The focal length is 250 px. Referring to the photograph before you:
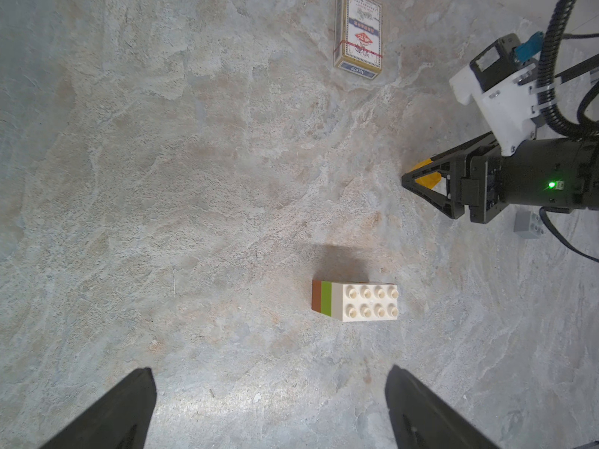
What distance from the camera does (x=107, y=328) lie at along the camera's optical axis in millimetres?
187

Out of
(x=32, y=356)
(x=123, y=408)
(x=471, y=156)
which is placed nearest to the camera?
(x=123, y=408)

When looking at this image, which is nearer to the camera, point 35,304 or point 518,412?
point 35,304

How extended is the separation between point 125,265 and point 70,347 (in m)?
0.070

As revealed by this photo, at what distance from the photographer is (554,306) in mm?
474

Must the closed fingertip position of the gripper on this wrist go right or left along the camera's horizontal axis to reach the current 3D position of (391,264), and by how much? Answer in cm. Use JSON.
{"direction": "right", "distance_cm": 12.2}

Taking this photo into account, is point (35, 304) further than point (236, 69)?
No

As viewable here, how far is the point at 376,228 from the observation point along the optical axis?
0.321m

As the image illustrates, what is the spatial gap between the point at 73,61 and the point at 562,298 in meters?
0.749

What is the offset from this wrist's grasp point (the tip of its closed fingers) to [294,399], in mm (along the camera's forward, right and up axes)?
(159, 5, -114)

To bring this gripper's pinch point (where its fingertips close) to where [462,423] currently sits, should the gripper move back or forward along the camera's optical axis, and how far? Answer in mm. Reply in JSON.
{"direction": "back", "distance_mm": 25}

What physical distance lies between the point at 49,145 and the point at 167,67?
11.9 centimetres

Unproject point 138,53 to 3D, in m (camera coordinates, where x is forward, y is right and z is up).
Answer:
(0.220, -0.148, 0.146)

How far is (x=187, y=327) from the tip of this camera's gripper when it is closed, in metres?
0.155

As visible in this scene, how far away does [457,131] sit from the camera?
1.332 feet

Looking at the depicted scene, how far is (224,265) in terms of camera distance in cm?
23.4

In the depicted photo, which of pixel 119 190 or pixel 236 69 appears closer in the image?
pixel 119 190

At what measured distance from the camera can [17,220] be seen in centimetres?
16.8

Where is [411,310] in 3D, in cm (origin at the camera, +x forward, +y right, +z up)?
(33.3, 14.0, -10.4)

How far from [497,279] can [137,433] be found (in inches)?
19.19

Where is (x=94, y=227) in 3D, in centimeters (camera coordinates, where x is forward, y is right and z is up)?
(19.0, -17.1, -0.2)

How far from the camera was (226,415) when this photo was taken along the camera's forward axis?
0.723 ft

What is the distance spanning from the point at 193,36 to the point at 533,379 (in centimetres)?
64.5

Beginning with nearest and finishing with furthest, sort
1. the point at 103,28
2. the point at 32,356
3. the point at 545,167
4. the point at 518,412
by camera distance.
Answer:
the point at 32,356 → the point at 103,28 → the point at 545,167 → the point at 518,412

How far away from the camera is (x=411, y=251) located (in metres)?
0.343

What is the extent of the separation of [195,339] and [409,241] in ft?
0.911

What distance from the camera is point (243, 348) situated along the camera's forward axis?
23.4 centimetres
